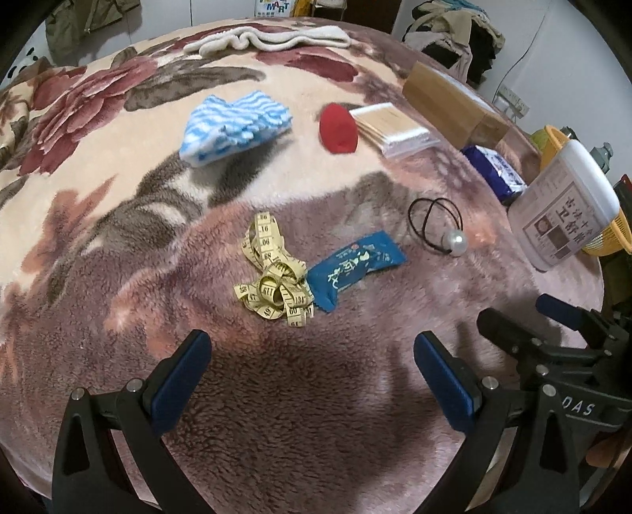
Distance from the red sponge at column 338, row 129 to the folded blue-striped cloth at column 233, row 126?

Looks like 10.7 cm.

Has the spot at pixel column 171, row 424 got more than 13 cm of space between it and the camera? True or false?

false

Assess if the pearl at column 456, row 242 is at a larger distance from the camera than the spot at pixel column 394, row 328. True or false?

true

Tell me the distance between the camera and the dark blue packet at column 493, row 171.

Its depth is about 24.1 cm.

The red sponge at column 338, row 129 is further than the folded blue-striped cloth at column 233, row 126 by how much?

About 6.2 cm.

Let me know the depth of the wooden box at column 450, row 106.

About 25.8 cm from the camera.

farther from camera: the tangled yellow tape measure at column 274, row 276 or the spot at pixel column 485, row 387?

the tangled yellow tape measure at column 274, row 276

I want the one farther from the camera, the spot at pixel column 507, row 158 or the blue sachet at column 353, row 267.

The farther one is the spot at pixel column 507, row 158.

